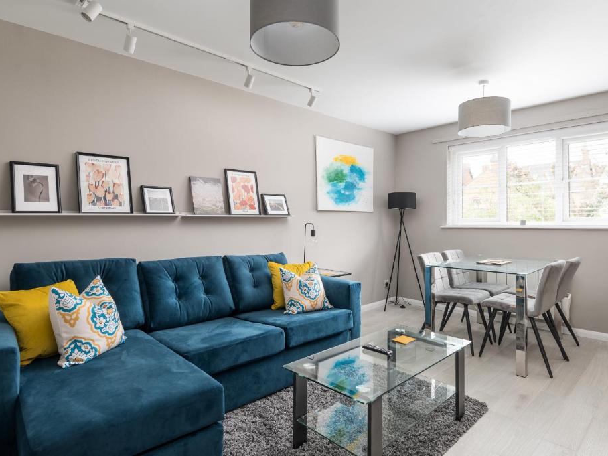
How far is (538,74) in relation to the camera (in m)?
3.26

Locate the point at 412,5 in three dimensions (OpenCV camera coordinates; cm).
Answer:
(68, -139, 230)

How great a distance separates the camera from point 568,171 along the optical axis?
4.03 metres

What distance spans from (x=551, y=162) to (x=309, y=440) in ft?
13.0

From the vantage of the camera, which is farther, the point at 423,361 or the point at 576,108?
the point at 576,108

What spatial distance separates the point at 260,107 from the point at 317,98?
609mm

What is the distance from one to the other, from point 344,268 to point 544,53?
303 cm

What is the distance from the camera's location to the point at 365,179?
5.05 meters

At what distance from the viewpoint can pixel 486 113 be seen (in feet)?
10.1

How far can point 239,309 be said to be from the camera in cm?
310

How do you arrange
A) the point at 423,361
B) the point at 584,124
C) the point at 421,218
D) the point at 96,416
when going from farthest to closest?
1. the point at 421,218
2. the point at 584,124
3. the point at 423,361
4. the point at 96,416

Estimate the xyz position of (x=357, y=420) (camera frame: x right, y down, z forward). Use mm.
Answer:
(292, 1031, 1989)

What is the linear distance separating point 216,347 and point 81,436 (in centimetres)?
95

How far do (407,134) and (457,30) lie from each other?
2909 mm

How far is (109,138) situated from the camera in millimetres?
2943

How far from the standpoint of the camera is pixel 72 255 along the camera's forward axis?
2.78 m

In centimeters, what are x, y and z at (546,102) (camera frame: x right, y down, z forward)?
(267, -138, 399)

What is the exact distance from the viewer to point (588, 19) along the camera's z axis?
7.82 feet

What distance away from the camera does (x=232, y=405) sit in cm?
237

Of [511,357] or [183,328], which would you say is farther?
[511,357]

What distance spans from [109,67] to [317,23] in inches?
84.5

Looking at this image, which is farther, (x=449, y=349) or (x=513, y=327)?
(x=513, y=327)

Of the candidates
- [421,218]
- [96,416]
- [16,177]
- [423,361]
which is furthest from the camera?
[421,218]
